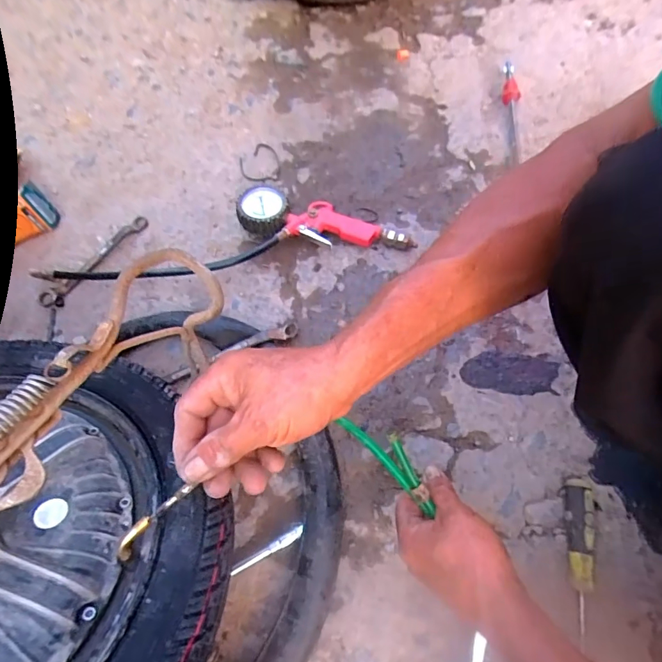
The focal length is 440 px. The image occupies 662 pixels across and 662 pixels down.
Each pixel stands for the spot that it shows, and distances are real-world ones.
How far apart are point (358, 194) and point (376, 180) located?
37 millimetres

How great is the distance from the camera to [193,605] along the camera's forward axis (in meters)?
0.270

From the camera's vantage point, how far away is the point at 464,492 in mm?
478

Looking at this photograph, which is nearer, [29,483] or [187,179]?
[29,483]

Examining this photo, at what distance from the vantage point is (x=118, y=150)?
709 millimetres

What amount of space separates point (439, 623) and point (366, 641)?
74 mm

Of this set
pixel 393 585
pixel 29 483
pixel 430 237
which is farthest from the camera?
pixel 430 237

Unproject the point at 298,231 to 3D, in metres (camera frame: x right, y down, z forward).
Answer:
(-0.045, -0.137, 0.603)

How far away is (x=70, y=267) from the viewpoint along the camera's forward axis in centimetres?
62.4

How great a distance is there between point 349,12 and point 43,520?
90.5 cm

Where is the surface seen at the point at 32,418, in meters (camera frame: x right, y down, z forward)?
(-0.175, 0.051, 0.257)

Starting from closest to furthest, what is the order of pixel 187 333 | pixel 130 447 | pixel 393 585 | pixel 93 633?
pixel 93 633 < pixel 130 447 < pixel 187 333 < pixel 393 585

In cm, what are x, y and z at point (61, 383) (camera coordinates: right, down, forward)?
(-16.6, 3.3, 27.1)

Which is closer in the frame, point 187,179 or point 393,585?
point 393,585

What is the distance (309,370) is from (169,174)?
0.534 meters

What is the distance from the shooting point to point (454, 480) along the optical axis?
1.591 ft

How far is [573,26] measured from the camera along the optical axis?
2.546ft

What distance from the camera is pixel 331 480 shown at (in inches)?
18.46

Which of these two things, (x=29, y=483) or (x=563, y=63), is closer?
(x=29, y=483)

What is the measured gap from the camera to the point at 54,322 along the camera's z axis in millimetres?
597

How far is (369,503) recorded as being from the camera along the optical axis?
0.485 metres

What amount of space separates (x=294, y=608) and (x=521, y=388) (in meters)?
0.342

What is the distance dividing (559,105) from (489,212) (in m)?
0.540
